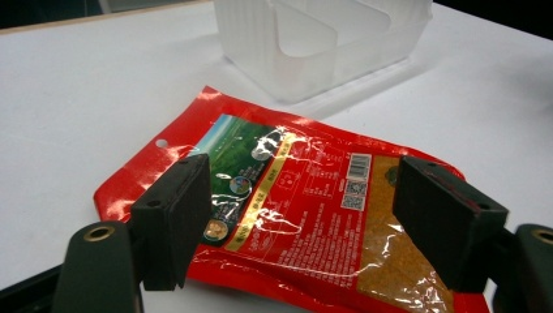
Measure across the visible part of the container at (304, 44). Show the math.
True span ≈ 22.4 cm
Edge pixels: (223, 50), (411, 50)
Span in pixels = 411 − 223 = 188 px
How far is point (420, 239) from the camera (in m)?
0.086
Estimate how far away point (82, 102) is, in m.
0.254
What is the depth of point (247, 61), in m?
0.282
